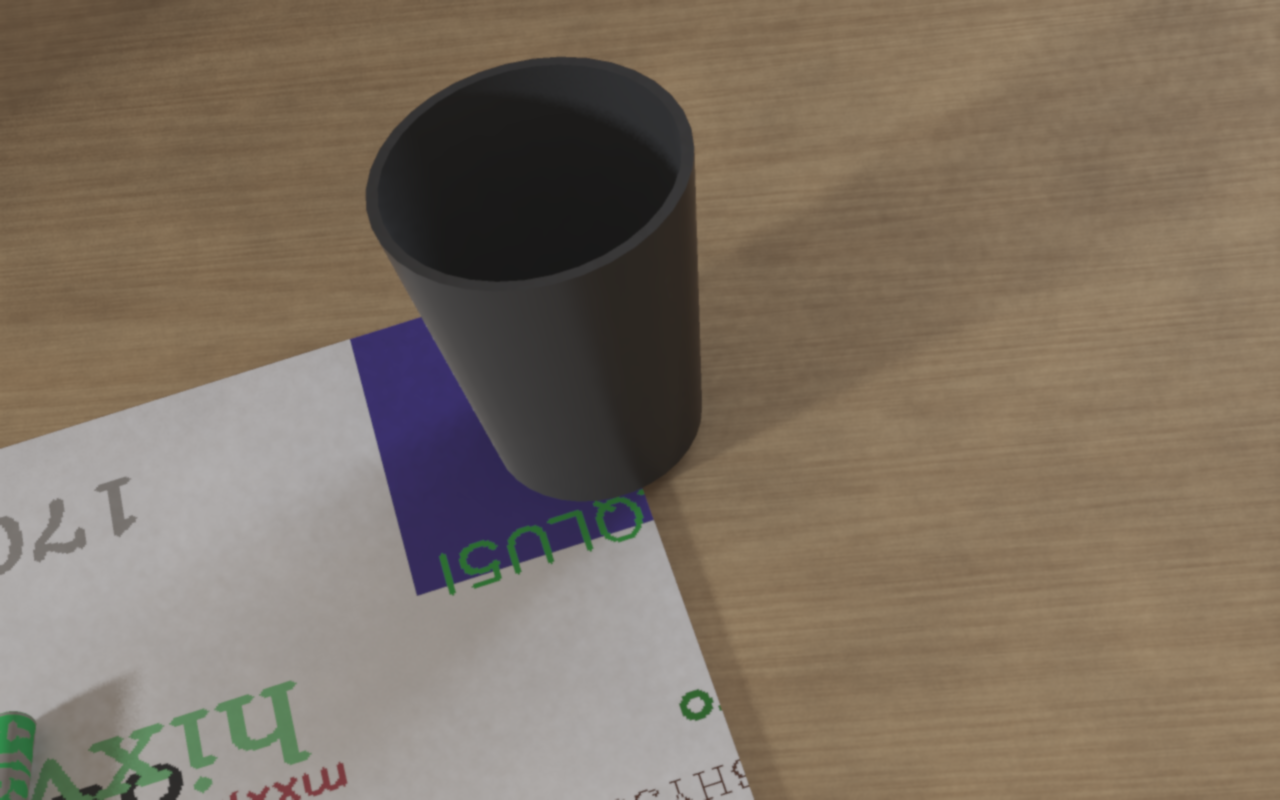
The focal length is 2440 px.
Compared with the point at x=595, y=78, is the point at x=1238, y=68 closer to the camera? no
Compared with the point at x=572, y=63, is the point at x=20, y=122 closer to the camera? no
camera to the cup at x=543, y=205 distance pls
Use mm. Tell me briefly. About 634 mm.
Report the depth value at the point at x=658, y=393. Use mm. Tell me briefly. Approximately 607 mm.
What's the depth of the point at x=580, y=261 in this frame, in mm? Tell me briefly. It's 647 mm away.
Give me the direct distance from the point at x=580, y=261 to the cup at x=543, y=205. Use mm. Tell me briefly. I'd say 21 mm.
